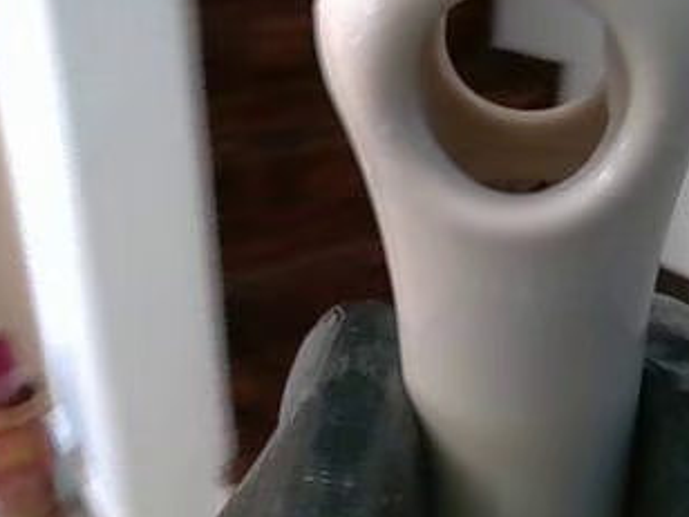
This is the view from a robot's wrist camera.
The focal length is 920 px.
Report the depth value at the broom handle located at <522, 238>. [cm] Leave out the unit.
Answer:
6.2
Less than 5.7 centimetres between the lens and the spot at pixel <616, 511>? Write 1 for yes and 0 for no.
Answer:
0
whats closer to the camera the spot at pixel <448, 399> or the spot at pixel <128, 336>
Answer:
spot at pixel <448, 399>
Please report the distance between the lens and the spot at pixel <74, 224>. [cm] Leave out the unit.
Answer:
99.2
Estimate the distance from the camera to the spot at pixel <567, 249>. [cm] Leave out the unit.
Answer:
6.2
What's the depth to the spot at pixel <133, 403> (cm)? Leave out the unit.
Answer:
108.9
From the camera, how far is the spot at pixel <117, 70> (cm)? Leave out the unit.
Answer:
96.3
